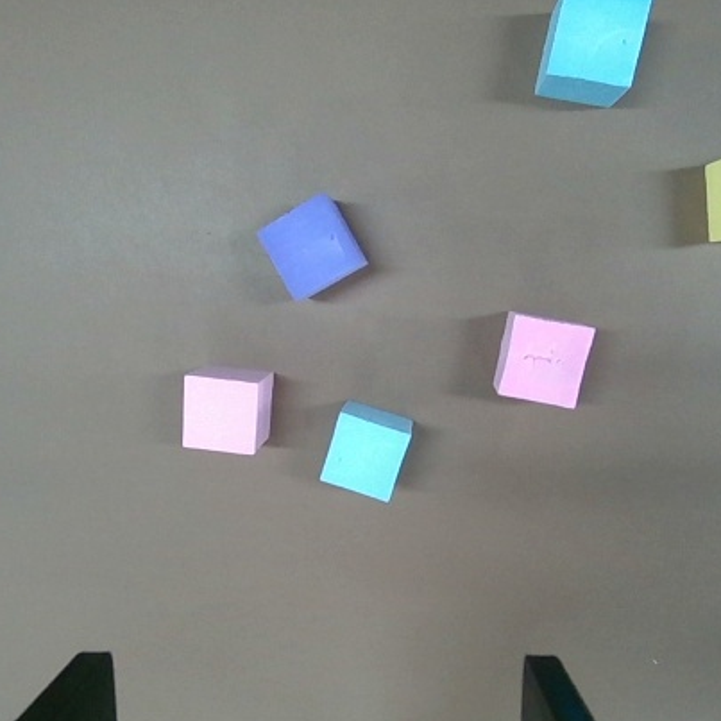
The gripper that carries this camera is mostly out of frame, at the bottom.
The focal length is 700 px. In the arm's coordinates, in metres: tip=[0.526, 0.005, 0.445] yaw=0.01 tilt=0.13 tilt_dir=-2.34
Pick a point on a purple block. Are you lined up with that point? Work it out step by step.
Purple block: pixel (313, 251)
Where the gripper would land: (396, 413)
Offset right in the image ≈ -0.060 m
Offset up in the image ≈ 0.133 m
Image right, in the arm's axes = (cos(yaw), sin(yaw)) = (cos(0.01), sin(0.01)) = (1.000, 0.010)
Image up, in the arm's axes = (-sin(yaw), cos(yaw)) = (-0.010, 1.000)
Move = offset right × image right + offset up × image up = -0.060 × (1.000, 0.010) + 0.133 × (-0.010, 1.000) = (-0.061, 0.132) m
Goal = tip + move = (0.526, 0.005) + (-0.061, 0.132) = (0.465, 0.137) m
Distance to move = √((-0.061)² + 0.132²) = 0.145 m
Lined up (within 0.02 m)? 0.145 ≥ 0.02, so no
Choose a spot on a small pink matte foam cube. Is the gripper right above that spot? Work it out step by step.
Small pink matte foam cube: pixel (544, 353)
Where the gripper would land: (396, 413)
Offset right in the image ≈ 0.115 m
Offset up in the image ≈ 0.053 m
Image right, in the arm's axes = (cos(yaw), sin(yaw)) = (cos(0.01), sin(0.01)) = (1.000, 0.010)
Image up, in the arm's axes = (-sin(yaw), cos(yaw)) = (-0.010, 1.000)
Move = offset right × image right + offset up × image up = 0.115 × (1.000, 0.010) + 0.053 × (-0.010, 1.000) = (0.114, 0.054) m
Goal = tip + move = (0.526, 0.005) + (0.114, 0.054) = (0.640, 0.059) m
Distance to move = √(0.114² + 0.054²) = 0.126 m
Lined up (within 0.02 m)? 0.126 ≥ 0.02, so no
